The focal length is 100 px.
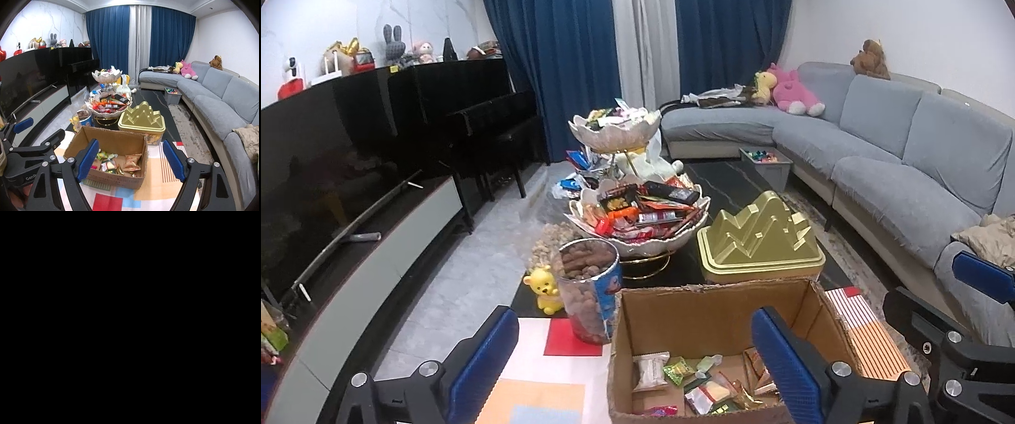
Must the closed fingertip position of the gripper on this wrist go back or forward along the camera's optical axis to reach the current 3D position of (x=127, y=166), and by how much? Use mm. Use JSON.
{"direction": "forward", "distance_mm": 195}

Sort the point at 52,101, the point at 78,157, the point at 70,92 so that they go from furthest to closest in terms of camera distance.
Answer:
the point at 70,92, the point at 52,101, the point at 78,157

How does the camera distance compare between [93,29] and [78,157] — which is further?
[93,29]

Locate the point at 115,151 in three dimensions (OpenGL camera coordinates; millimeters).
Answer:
(-65, -165, -390)

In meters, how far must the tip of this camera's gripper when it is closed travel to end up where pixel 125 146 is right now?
0.253

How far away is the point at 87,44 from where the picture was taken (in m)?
2.086

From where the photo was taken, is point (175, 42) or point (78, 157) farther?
point (175, 42)

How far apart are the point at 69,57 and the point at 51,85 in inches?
26.26

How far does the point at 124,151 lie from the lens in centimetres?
38.1

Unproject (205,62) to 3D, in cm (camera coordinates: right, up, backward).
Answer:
(178.1, 115.8, -166.5)

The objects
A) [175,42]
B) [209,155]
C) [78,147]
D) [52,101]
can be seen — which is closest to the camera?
[78,147]

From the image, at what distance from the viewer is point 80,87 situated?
6.718 ft

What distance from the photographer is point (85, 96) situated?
2.121ft

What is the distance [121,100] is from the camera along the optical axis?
59.5 centimetres

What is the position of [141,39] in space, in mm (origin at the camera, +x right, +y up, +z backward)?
(265, 1856, -2094)

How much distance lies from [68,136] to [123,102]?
383 mm

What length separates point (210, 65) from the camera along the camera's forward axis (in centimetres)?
143.4

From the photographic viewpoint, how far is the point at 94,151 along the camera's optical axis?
4.15 inches

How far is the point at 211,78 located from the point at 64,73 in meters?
2.748

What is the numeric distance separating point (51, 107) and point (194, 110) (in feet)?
6.755

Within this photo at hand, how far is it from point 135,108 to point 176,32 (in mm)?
2751

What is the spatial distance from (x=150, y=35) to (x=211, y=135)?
2567mm

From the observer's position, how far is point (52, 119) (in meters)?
1.256

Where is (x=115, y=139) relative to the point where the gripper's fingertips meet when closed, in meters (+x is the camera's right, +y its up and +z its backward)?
(-0.057, -0.062, -0.221)

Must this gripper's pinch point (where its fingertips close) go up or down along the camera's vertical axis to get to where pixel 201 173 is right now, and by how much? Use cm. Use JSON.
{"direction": "down", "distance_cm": 1.8}

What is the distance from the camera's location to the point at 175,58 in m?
2.241

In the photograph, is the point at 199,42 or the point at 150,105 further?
the point at 199,42
